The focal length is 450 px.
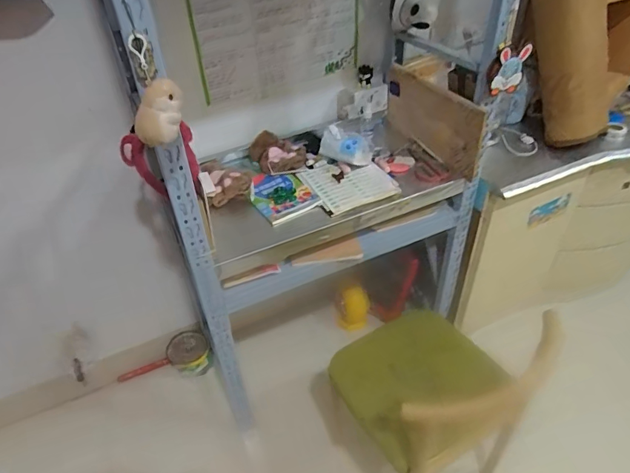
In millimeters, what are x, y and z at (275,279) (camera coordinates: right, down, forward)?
(-101, 109, 1144)

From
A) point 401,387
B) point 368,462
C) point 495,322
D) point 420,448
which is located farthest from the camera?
point 495,322

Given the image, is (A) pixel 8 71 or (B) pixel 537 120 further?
(B) pixel 537 120

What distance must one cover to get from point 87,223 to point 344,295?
0.96 metres

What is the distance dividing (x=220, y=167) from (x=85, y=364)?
0.90m

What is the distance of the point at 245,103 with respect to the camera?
4.059 ft

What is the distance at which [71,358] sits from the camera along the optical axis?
1.50 meters

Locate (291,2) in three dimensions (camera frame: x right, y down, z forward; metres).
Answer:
(-0.061, -0.598, 1.153)

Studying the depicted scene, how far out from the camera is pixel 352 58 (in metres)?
1.33

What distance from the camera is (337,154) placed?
1.21 meters

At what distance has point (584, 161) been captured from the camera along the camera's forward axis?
132.8 centimetres

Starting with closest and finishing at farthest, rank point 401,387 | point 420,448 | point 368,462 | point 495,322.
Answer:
point 420,448
point 401,387
point 368,462
point 495,322

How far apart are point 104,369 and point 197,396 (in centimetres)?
36.3

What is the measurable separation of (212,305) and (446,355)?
1.914 ft

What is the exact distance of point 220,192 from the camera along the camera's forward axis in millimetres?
1151

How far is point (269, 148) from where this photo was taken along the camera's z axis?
125.6 centimetres

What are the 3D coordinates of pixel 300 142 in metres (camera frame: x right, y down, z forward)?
(-0.043, -0.271, 1.297)

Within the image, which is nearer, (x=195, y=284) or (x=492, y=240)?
(x=195, y=284)

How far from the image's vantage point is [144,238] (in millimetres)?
1394

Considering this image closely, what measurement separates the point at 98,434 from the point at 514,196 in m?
1.51

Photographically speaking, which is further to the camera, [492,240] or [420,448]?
[492,240]

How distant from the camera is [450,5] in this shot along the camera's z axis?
1385mm

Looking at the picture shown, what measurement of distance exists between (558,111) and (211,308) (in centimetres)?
110.2
